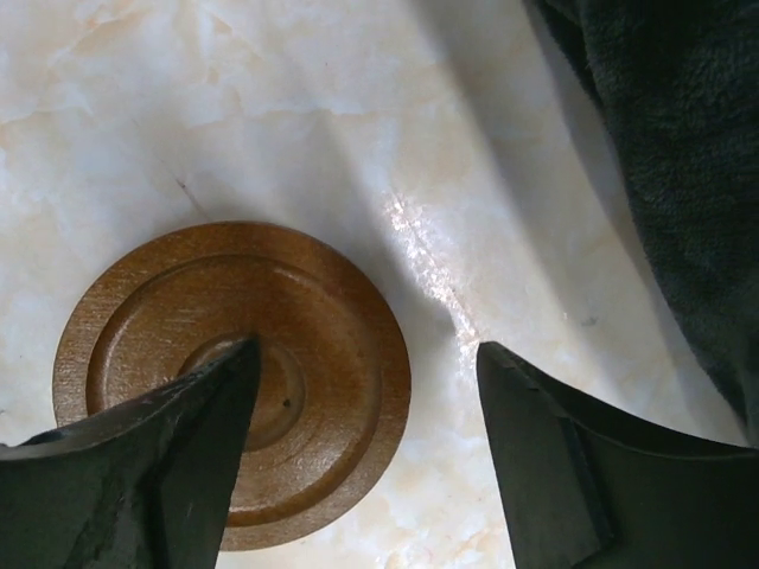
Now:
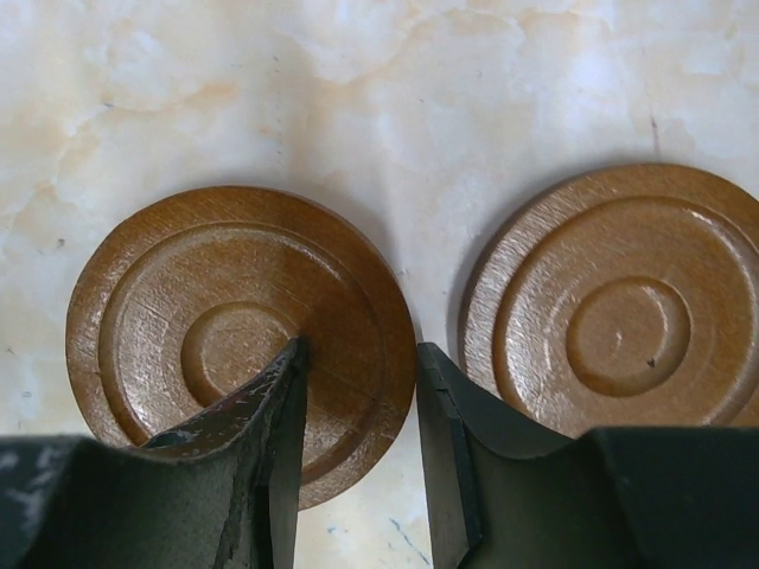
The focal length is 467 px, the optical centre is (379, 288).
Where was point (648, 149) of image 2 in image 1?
[188, 209]
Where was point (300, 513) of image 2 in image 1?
out of view
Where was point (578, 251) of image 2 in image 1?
[146, 335]
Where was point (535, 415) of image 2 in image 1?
hidden
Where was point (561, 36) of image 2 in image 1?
[43, 136]
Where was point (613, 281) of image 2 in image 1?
[197, 348]
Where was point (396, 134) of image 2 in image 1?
out of view
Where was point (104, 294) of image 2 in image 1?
out of view
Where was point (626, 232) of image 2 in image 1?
[185, 301]
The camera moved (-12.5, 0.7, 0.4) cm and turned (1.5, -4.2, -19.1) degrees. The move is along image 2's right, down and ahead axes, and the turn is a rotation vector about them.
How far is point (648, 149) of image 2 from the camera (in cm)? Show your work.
Same point in image 1: (188, 209)
Lens distortion: small
Without the rotation = (188, 209) rotated by (-1.5, 4.2, 19.1) degrees = (260, 172)
Shift in x = 260 - 648 = -388 px
Pixels from centre = 260 - 379 = -119 px
Depth = (focal length × move right - pixels from centre × move ahead) / shift = (467 × (-12.5) - (-119) × 0.4) / (-388) = (-5837.5 - (-47.6)) / (-388) = -5789.9 / (-388) = 14.9 cm
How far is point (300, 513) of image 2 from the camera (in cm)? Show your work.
Same point in image 1: out of view, so can't triangulate
Estimated depth ≈ 16.7 cm
